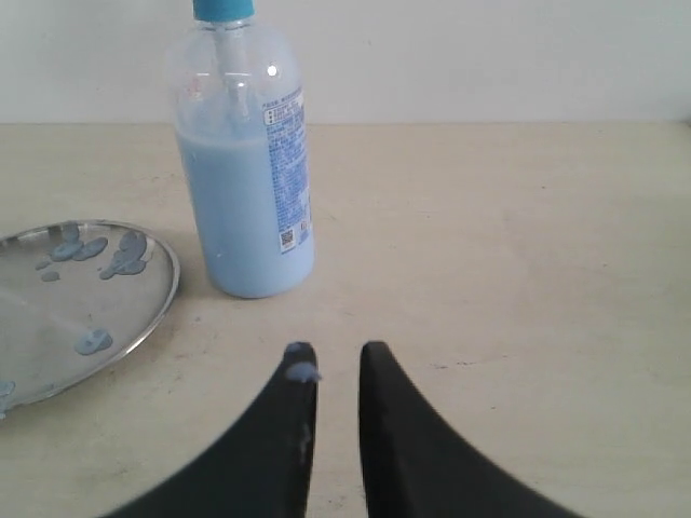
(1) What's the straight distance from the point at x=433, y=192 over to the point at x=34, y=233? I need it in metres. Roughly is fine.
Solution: about 0.36 metres
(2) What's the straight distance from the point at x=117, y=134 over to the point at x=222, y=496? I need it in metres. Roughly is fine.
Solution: about 0.68 metres
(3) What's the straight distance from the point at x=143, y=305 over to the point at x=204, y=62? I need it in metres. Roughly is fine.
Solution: about 0.18 metres
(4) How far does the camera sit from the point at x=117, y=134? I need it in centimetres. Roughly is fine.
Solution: about 67 centimetres
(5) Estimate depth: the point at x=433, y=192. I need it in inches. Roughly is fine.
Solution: about 21 inches
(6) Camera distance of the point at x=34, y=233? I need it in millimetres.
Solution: about 460 millimetres
